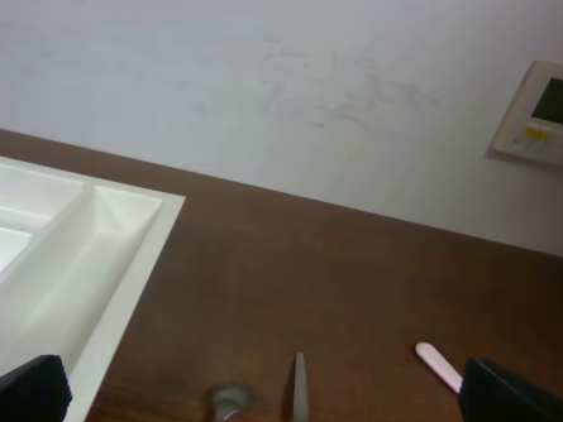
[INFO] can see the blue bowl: No.
